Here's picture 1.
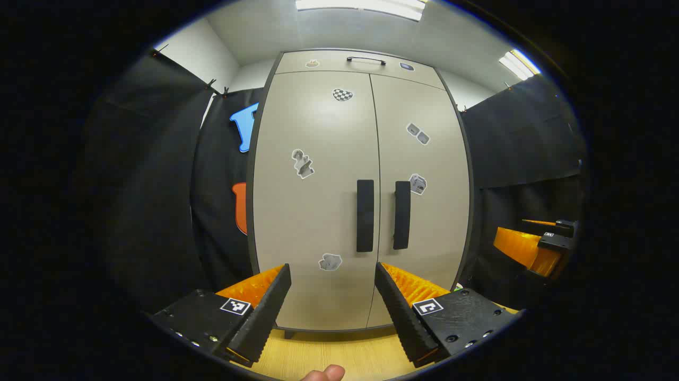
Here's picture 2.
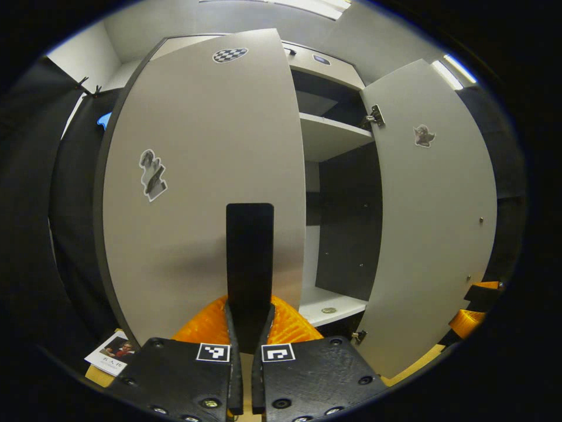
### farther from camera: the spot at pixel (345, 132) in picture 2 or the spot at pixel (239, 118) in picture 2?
The spot at pixel (345, 132) in picture 2.

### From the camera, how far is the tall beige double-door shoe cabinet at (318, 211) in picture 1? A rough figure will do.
306 mm.

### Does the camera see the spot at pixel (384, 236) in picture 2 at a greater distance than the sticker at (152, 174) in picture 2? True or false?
True.

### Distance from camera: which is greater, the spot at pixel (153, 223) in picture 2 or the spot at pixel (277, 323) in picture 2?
The spot at pixel (153, 223) in picture 2.

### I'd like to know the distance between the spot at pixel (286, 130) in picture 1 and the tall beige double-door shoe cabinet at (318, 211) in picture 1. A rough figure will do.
191 mm.

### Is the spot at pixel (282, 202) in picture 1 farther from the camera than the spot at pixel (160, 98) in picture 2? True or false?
True.

